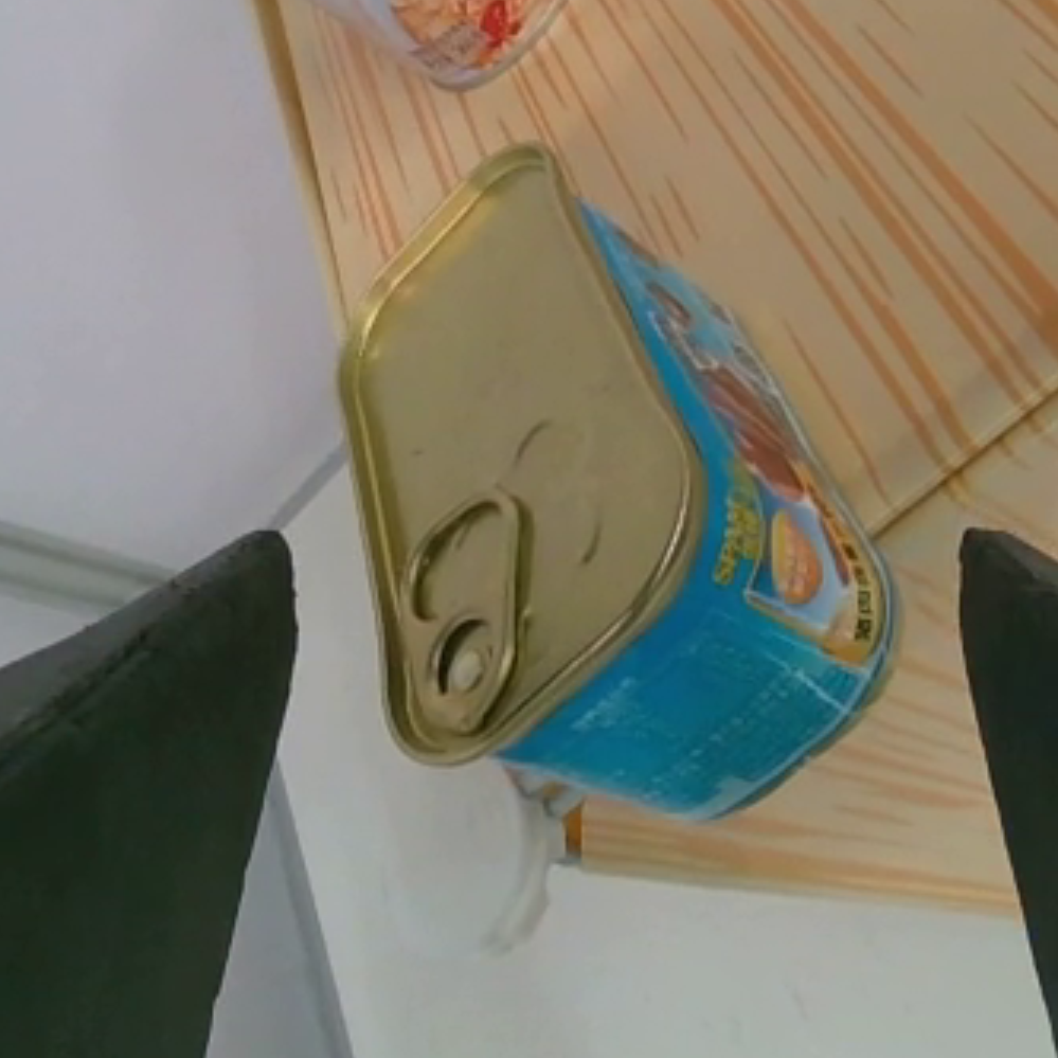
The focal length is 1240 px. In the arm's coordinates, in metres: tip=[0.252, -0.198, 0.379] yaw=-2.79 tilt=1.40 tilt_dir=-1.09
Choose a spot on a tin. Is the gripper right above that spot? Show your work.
Tin: pixel (637, 598)
Spot straight below the gripper: (623, 563)
Offset right in the picture ≈ 0.005 m
Offset up in the picture ≈ -0.006 m
Picture right, in the arm's axes = (cos(yaw), sin(yaw)) = (cos(-2.79), sin(-2.79)) = (-0.939, -0.344)
Picture up, in the arm's axes = (-sin(yaw), cos(yaw)) = (0.344, -0.939)
Move = offset right × picture right + offset up × picture up = 0.005 × (-0.939, -0.344) + (-0.006) × (0.344, -0.939) = (-0.007, 0.004) m
Goal = tip + move = (0.252, -0.198) + (-0.007, 0.004) = (0.245, -0.194) m
Length of the move = √((-0.007)² + 0.004²) = 0.008 m
Lined up (within 0.02 m)? 0.008 < 0.02, so yes
